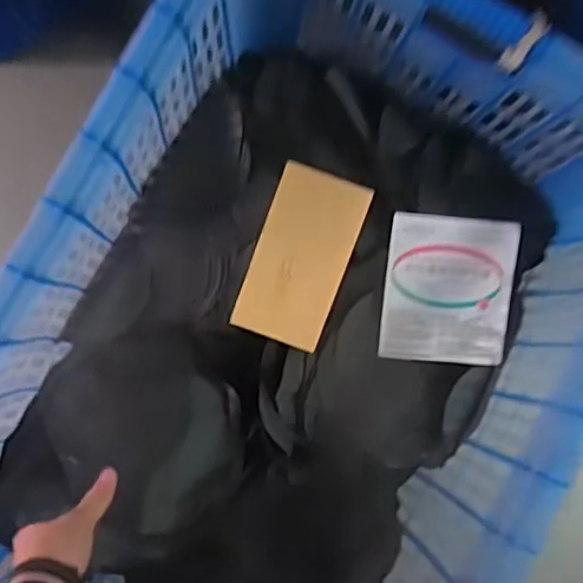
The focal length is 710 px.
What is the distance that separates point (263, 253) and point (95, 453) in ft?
0.995

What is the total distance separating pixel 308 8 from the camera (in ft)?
2.515

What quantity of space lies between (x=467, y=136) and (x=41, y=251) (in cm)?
49.6

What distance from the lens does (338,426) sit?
814 mm

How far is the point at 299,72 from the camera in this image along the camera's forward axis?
2.601 feet

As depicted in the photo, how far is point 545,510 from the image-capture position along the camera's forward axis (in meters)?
0.603

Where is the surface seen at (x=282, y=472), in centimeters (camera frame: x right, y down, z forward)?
(-1.0, 20.8, 81.5)

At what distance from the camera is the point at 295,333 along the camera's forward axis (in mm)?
808

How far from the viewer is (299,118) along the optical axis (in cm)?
79.6

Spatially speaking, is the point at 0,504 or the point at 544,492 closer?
the point at 544,492

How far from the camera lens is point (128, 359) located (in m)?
0.817

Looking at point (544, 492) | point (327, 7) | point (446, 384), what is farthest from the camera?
point (446, 384)

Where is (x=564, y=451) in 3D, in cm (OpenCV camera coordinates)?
(23.8, 14.0, 62.4)

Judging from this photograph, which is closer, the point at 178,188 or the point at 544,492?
the point at 544,492

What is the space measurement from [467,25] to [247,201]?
0.288 m

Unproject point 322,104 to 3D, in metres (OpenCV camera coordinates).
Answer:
(0.035, -0.208, 0.802)

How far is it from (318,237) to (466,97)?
0.717 ft

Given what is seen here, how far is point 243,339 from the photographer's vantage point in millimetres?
823

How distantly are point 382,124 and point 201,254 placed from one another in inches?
9.87

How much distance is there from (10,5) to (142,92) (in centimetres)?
36.8

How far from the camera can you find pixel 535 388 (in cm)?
74.2

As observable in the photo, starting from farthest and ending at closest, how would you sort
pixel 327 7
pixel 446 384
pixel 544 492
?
pixel 446 384 > pixel 327 7 > pixel 544 492
